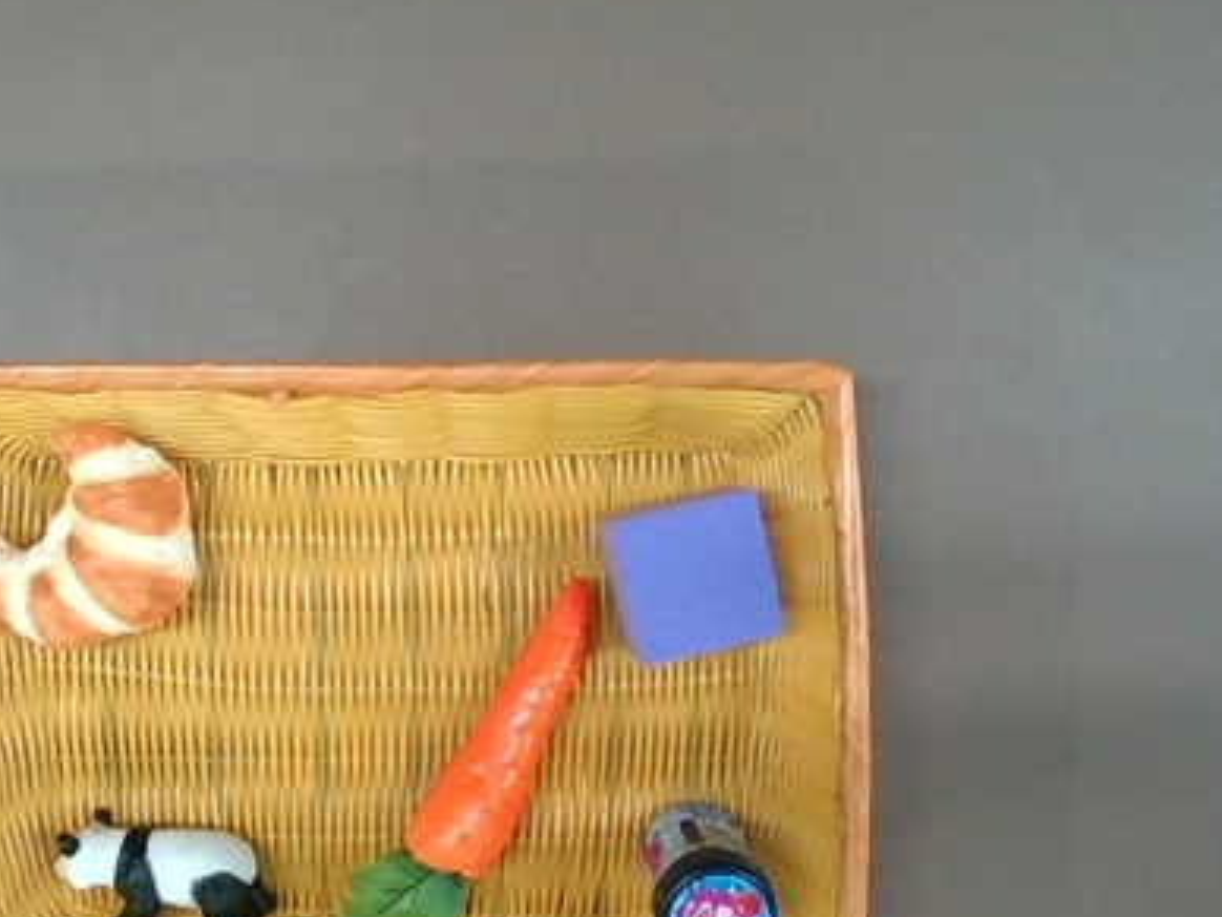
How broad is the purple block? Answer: 64 mm
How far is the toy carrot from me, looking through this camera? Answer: 534 mm
